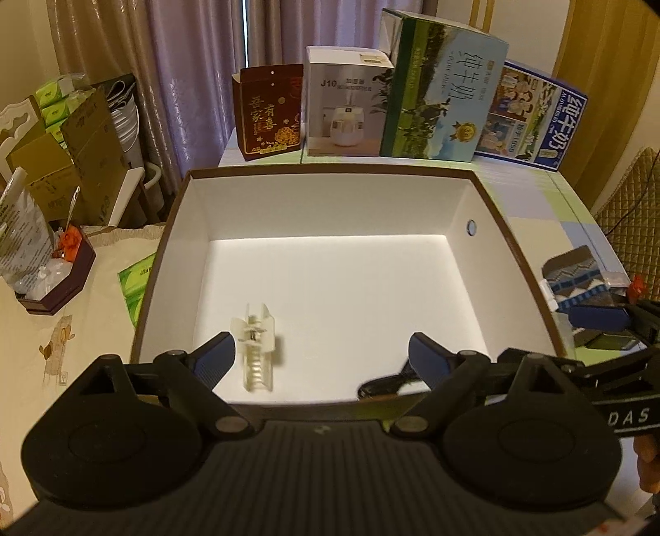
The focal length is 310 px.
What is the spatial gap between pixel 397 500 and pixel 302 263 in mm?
348

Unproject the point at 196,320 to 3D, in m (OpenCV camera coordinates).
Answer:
(-0.144, 0.068, 0.324)

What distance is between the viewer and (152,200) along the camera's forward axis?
1.332m

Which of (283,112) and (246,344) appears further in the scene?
(283,112)

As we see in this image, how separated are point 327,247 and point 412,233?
12.3 centimetres

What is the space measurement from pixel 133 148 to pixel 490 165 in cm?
138.9

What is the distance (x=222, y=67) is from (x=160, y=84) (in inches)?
12.27

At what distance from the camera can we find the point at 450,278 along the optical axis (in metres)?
0.378

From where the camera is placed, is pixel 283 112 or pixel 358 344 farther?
pixel 283 112

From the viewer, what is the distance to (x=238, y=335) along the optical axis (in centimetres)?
27.0

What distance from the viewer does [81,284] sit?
639 millimetres

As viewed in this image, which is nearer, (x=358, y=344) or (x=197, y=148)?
(x=358, y=344)

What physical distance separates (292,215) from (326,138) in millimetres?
212

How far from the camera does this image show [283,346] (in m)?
0.315

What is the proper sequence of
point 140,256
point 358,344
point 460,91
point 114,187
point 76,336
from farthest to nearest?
point 114,187
point 140,256
point 76,336
point 460,91
point 358,344

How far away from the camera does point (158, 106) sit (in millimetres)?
1165

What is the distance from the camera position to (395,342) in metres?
0.322

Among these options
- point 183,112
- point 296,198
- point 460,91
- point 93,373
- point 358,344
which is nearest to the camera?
point 93,373

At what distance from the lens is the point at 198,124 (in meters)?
1.341

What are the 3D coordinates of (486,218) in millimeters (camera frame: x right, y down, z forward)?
(189, -49, 317)

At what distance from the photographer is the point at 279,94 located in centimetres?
44.3

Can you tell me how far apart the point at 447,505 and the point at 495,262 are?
31.8 cm

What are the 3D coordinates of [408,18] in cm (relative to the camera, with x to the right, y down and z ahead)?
(12.7, -35.6, 33.4)
